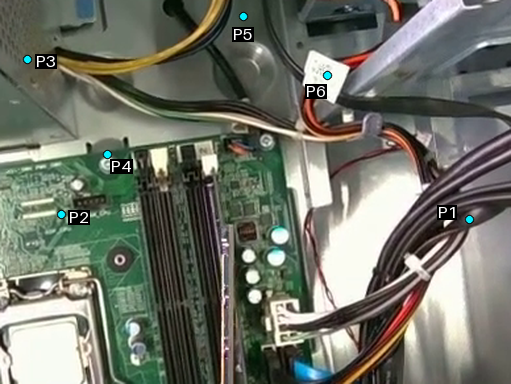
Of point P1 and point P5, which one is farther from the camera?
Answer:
Point P5.
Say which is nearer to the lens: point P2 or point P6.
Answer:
Point P6.
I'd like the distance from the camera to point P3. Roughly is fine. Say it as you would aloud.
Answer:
One hundred seventy-one millimetres.
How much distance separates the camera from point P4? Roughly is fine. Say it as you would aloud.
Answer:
Two hundred thirty-three millimetres.
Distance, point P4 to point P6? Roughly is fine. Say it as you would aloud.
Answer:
One hundred nine millimetres.
